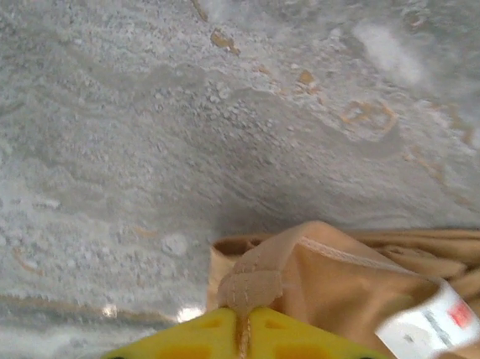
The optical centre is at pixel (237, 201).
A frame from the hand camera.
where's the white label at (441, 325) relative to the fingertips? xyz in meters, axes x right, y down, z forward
0.071, 0.009, 0.023
